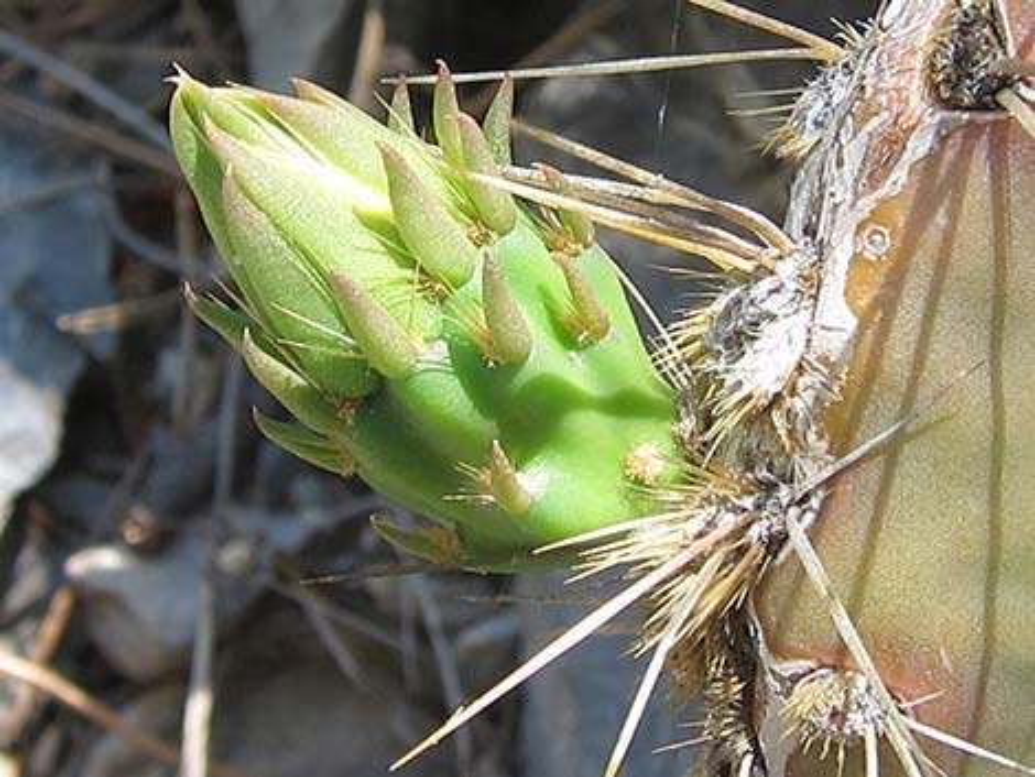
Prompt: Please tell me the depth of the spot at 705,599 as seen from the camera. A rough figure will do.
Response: approximately 172 mm

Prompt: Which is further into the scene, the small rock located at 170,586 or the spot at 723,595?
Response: the small rock located at 170,586

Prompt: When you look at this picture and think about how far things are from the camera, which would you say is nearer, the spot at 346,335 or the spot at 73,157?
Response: the spot at 346,335

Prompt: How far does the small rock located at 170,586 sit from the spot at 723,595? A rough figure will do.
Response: approximately 180 mm

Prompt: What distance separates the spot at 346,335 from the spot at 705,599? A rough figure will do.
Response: approximately 29 mm

